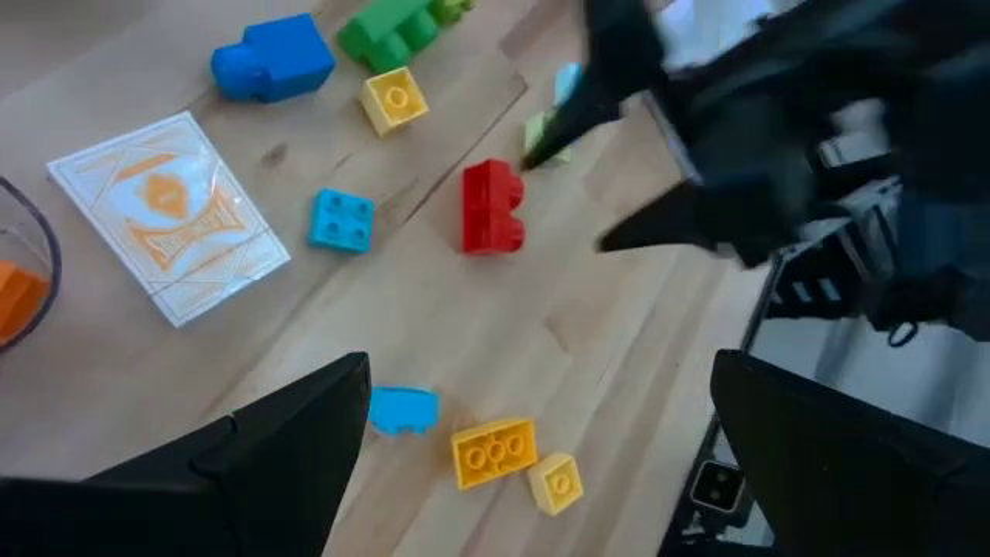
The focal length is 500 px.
1. If only the gripper can be moved, which way, right or left, should it go in the camera image to line up with the orange picture card at pixel (157, 192)?
left
2. Should a stitched panorama frame go on the right or left edge to reveal more space on the orange picture card at pixel (157, 192)'s side of the gripper?
left
